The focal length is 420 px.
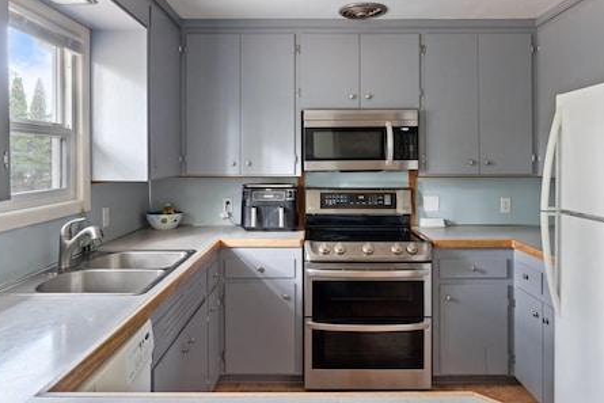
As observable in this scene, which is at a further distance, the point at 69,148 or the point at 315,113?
the point at 315,113

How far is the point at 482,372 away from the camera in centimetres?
261

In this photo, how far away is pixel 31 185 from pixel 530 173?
2915mm

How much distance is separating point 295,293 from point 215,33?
70.2 inches

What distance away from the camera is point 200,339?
84.5 inches

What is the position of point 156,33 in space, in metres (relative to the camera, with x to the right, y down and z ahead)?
(-0.83, -0.96, 2.34)

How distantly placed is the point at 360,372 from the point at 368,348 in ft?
0.49

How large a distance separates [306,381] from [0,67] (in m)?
2.20

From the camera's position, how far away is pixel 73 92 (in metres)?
2.22

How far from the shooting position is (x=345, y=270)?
249 centimetres

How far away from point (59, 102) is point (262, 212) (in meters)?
1.34

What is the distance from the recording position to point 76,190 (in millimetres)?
2219

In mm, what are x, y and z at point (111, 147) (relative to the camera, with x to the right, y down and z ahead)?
(-1038, -302, 2303)

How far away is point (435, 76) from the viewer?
2.78 m

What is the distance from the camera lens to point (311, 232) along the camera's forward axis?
116 inches

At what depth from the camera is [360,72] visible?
9.13 ft

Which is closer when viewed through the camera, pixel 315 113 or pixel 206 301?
pixel 206 301

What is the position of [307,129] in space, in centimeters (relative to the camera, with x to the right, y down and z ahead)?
(4, -49, 278)

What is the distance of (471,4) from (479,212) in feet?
4.72

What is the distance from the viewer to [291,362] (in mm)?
2612

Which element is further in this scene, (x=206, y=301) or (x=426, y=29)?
(x=426, y=29)
